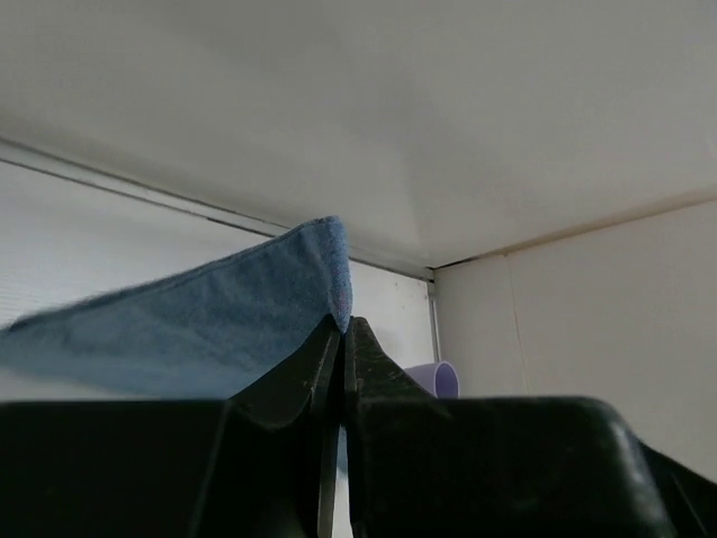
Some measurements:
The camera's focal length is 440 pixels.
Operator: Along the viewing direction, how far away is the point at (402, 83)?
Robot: 0.360 metres
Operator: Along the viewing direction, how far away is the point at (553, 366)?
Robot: 0.787 metres
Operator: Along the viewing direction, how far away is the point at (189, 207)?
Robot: 0.516 metres
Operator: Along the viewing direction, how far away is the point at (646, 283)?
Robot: 0.709 metres
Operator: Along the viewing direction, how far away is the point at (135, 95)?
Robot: 0.353 metres
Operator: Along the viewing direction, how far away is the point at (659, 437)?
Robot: 0.667 metres
